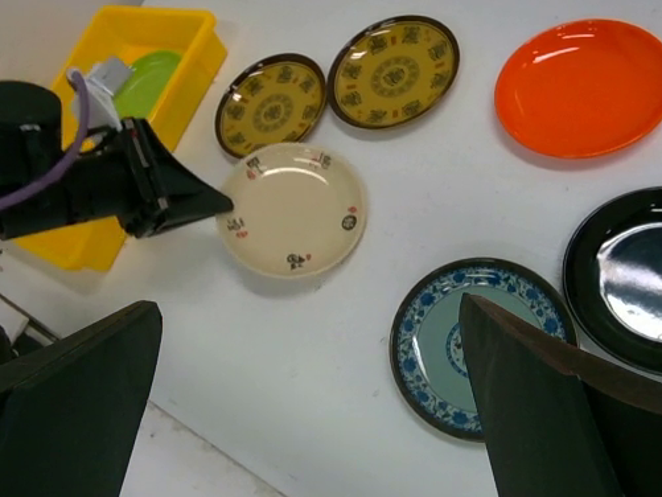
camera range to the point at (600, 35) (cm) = 49.0
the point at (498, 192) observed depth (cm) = 48.4
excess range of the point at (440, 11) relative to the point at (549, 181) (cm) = 12.0
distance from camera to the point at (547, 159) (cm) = 47.7
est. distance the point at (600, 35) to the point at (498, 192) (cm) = 18.1
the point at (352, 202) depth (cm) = 53.5
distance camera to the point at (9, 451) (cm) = 7.9
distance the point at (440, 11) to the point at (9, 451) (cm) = 61.7
